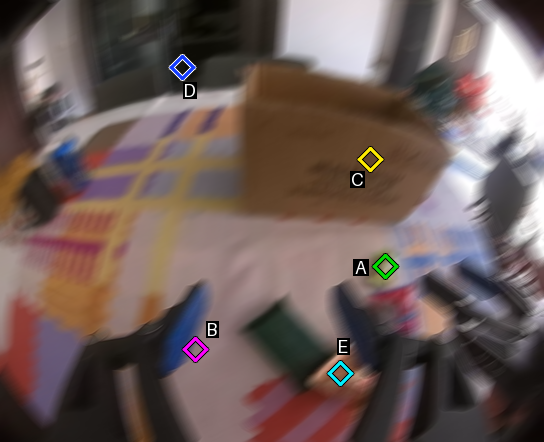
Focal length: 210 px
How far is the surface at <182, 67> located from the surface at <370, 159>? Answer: 3539mm or so.
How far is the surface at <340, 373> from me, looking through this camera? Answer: About 147mm.
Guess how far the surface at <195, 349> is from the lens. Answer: The camera is 173mm from the surface at <195, 349>.
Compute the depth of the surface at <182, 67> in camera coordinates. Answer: Looks like 2275mm.
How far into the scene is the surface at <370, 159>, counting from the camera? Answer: Roughly 174mm.
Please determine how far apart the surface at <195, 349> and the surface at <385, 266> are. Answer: About 228mm.
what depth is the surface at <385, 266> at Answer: It's about 220mm away.
